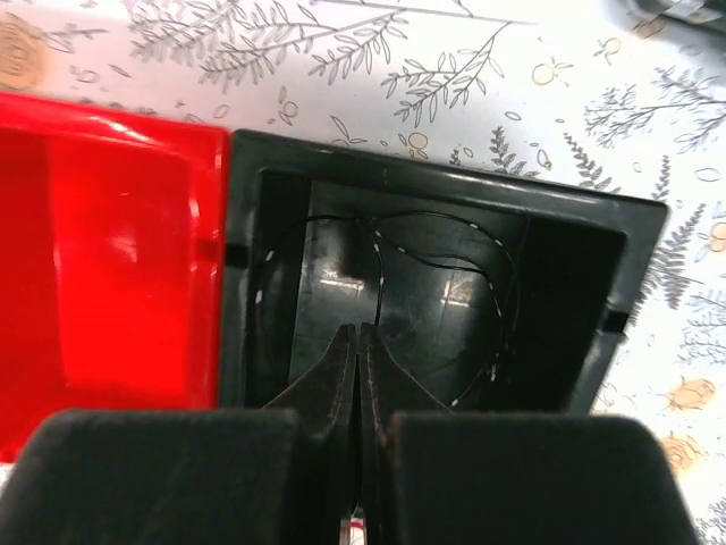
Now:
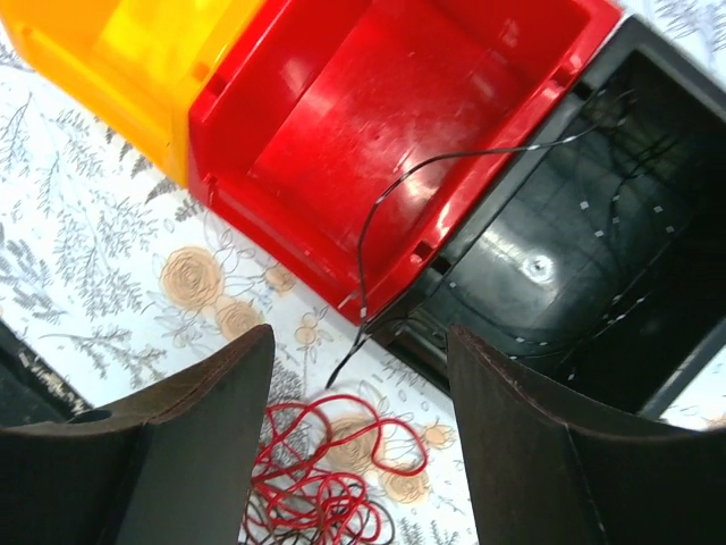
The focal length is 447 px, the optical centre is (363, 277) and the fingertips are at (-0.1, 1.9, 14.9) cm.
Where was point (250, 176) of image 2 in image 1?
[68, 387]
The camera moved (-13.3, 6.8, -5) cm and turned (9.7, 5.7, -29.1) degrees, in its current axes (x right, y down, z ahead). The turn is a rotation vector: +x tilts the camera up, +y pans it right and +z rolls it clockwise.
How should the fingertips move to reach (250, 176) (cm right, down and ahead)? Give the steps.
Same point in image 1: (68, 387)
Lens distortion: small
Without the rotation = (68, 387) rotated by (-9.7, -5.7, 29.1) degrees = (-48, 289)
Disparity in x = -48 − 250 = -298 px
Pixels from centre = -48 − 363 = -411 px
Depth = (focal length × move right − pixels from centre × move ahead) / disparity = (447 × (-13.3) − (-411) × (-5)) / (-298) = (-5945.1 − 2055) / (-298) = -8000.1 / (-298) = 26.8 cm
Right of the camera = (x − centre x) × depth / focal length = (250 − 363) × 26.8 / 447 = -6.8 cm
Down from the camera = (y − centre y) × depth / focal length = (176 − 277) × 26.8 / 447 = -6.1 cm
From the fingertips = (right, down, depth) − fingertips = (-6.8, -6.1, 26.8) − (-0.1, 1.9, 14.9) = (-6.7, -8.0, 11.9) cm
Between the fingers? no
